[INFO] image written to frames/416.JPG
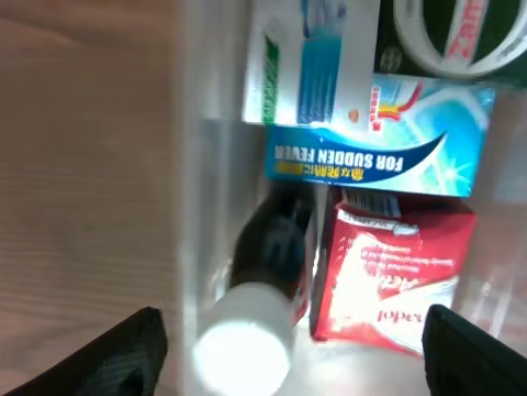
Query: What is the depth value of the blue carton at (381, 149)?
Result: The estimated depth of the blue carton at (381, 149) from the camera is 15.2 cm.
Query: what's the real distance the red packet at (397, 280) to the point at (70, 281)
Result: The real-world distance between the red packet at (397, 280) and the point at (70, 281) is approximately 21.5 cm.
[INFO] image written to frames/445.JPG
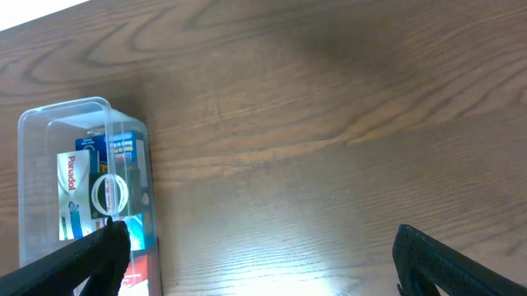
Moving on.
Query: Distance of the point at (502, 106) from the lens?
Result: As far as I can tell, the point at (502, 106) is 34.4 cm from the camera.
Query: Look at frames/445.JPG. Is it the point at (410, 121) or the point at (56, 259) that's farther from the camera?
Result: Of the point at (410, 121) and the point at (56, 259), the one sitting further away is the point at (410, 121).
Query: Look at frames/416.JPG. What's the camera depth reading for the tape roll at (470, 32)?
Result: Relative to the camera, the tape roll at (470, 32) sits at a depth of 12.2 cm.
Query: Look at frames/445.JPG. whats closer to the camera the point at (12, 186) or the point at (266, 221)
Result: Looking at the point at (12, 186) and the point at (266, 221), what sits nearer the lens is the point at (266, 221).
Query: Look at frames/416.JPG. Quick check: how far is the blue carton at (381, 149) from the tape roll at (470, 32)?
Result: Taking depth into account, the blue carton at (381, 149) and the tape roll at (470, 32) are 5.3 cm apart.
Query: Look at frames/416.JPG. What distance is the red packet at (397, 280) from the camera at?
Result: The depth of the red packet at (397, 280) is 17.1 cm.
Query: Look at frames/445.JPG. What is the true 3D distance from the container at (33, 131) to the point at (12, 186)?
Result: Taking depth into account, the container at (33, 131) and the point at (12, 186) are 18.1 cm apart.
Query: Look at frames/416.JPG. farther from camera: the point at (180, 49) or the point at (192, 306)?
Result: Comparing how far the point at (180, 49) and the point at (192, 306) are from the camera, the farther is the point at (192, 306).
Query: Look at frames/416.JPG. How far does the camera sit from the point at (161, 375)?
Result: The point at (161, 375) appears at a camera distance of 26.4 cm.
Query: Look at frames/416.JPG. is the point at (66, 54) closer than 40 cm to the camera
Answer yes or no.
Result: Yes
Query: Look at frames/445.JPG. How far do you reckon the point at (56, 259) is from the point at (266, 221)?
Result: The vector from the point at (56, 259) to the point at (266, 221) has a length of 32.7 cm.
